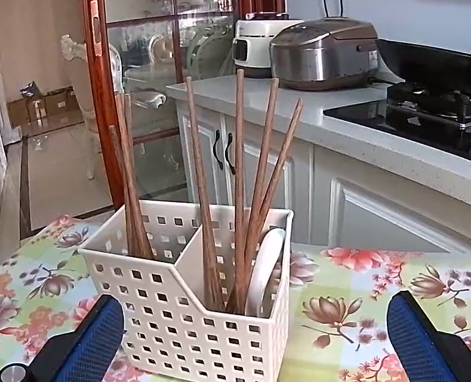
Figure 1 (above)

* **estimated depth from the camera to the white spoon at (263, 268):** 281 mm
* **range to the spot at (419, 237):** 578 mm
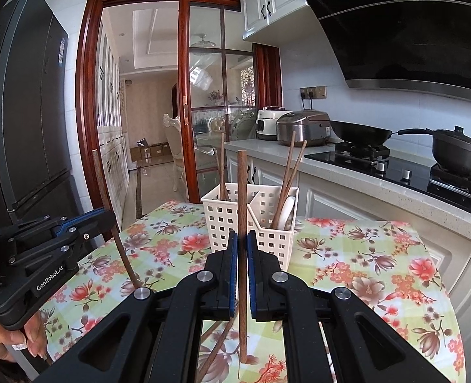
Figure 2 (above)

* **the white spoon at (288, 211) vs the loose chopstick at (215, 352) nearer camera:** The loose chopstick
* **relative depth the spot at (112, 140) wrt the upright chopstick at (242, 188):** 1937 mm
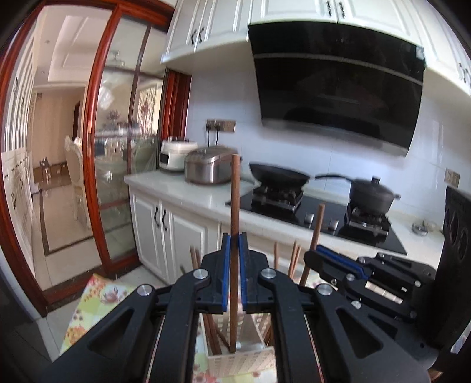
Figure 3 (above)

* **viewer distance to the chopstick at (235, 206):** 146 mm
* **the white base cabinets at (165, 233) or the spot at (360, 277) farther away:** The white base cabinets at (165, 233)
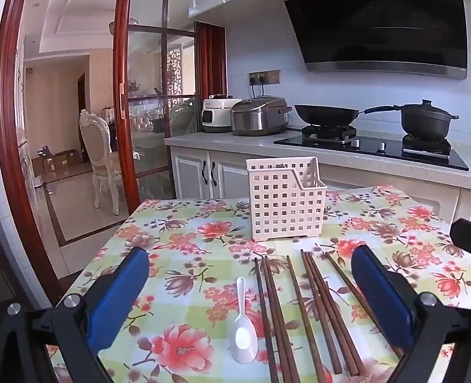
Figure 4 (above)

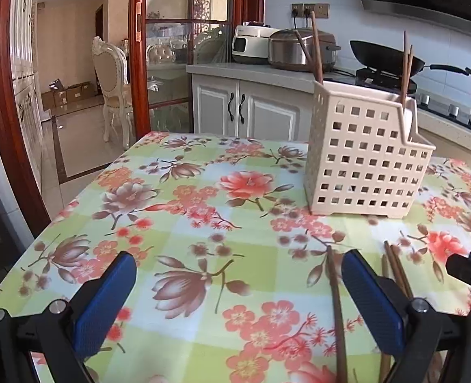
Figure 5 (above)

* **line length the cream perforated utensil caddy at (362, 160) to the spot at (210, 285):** 201 mm
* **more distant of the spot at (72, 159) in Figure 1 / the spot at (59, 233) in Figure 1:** The spot at (72, 159) in Figure 1
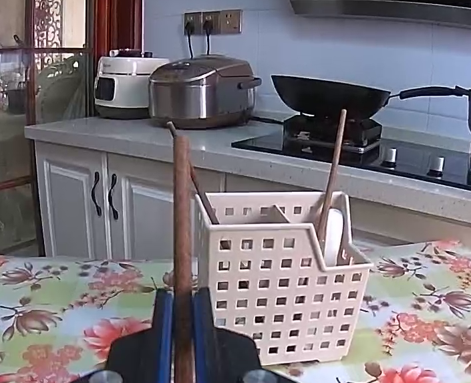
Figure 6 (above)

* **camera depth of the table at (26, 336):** 370 mm
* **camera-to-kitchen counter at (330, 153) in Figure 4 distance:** 794 mm
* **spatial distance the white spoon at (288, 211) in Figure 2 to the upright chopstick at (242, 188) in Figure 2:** 224 mm
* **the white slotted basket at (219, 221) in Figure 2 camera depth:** 329 mm
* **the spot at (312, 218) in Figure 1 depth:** 845 mm
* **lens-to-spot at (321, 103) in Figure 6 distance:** 939 mm
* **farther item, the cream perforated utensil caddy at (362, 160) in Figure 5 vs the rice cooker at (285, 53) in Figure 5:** The rice cooker
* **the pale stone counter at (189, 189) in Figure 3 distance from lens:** 944 mm
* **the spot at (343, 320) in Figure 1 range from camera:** 363 mm
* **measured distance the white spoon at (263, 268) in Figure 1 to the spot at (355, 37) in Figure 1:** 920 mm
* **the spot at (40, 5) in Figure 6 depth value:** 1357 mm
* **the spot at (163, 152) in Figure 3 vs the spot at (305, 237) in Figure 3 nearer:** The spot at (305, 237) in Figure 3
